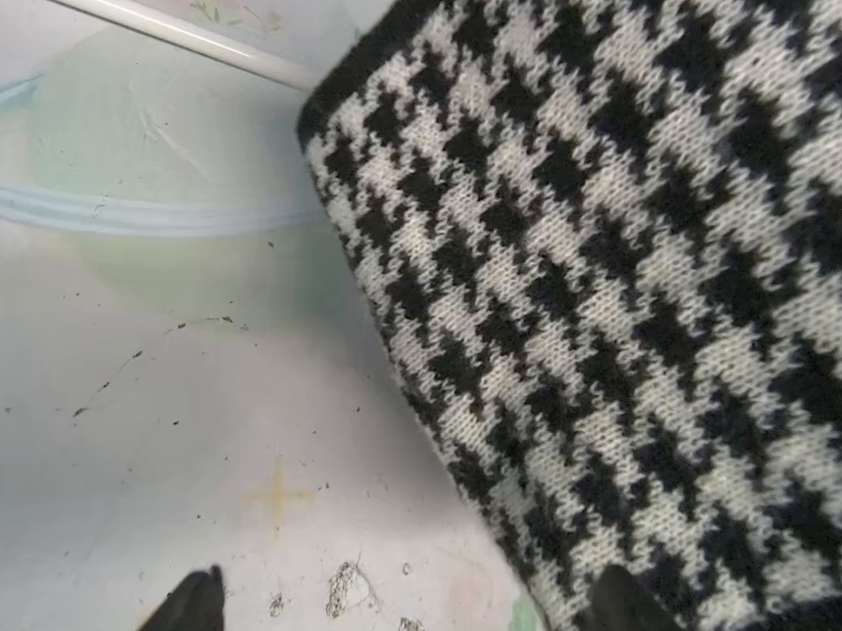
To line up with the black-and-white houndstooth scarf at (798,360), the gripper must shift right.
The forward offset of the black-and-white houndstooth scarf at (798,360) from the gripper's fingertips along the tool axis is 60 mm.
